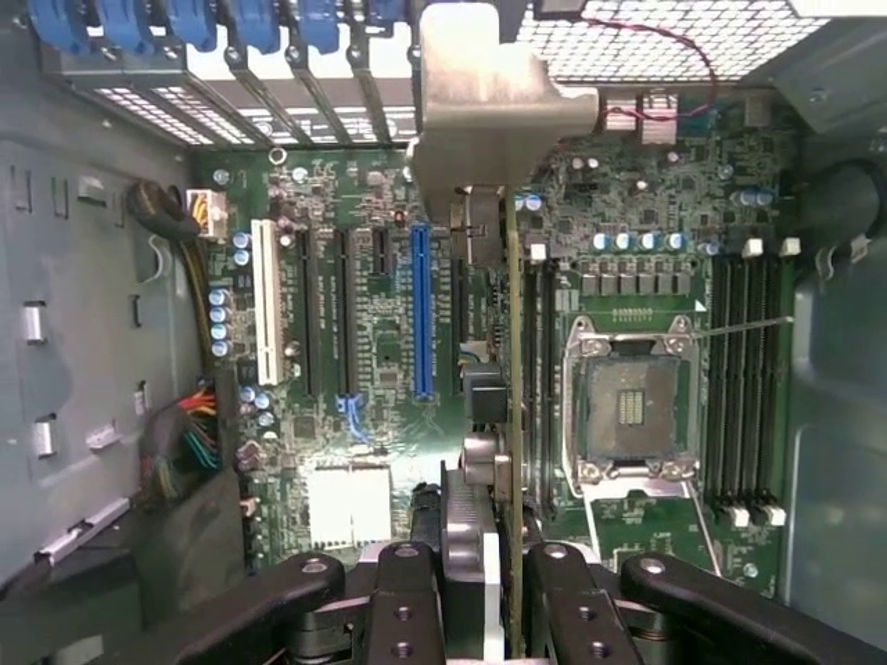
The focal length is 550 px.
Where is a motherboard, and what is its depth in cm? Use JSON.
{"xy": [352, 315], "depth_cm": 29.6}
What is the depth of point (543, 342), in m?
0.299
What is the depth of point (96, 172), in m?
0.211
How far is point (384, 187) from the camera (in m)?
0.291
